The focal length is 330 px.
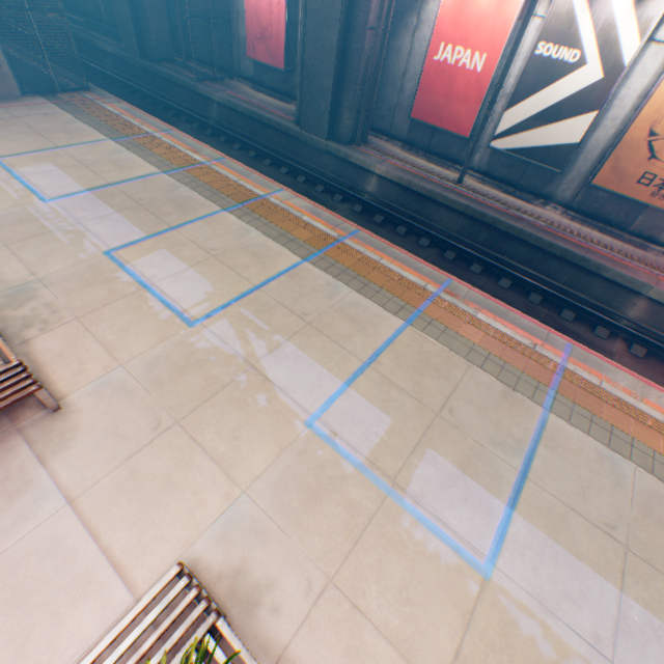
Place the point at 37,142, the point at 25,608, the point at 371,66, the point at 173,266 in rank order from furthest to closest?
the point at 371,66, the point at 37,142, the point at 173,266, the point at 25,608

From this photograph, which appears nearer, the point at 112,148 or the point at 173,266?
the point at 173,266

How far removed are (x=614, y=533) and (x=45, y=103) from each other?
20641mm

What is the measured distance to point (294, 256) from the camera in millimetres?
8266

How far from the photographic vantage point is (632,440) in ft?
19.6

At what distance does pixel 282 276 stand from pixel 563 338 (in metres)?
6.63

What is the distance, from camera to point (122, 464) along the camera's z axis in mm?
4520

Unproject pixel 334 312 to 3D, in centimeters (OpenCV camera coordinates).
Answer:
(6, -41, 711)

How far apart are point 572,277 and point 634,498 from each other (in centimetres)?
783

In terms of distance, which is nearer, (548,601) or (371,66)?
(548,601)

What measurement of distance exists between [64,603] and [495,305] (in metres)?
8.96

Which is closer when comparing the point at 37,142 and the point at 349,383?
the point at 349,383

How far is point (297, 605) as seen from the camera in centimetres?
378

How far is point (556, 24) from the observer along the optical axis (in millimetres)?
9719

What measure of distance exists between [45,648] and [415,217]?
13630 mm

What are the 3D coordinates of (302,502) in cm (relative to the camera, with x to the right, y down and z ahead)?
(-40, 232, 451)

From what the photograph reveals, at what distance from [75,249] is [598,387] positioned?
11.4 meters

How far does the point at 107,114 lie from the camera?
12.8 meters

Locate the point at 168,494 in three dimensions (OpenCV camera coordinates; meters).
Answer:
(-2.14, 2.13, 4.35)

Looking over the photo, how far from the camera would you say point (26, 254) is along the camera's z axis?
276 inches

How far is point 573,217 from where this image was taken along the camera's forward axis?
12.3 meters

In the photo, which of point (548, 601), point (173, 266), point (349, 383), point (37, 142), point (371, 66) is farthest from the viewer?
point (371, 66)

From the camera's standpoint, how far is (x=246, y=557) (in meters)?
4.01
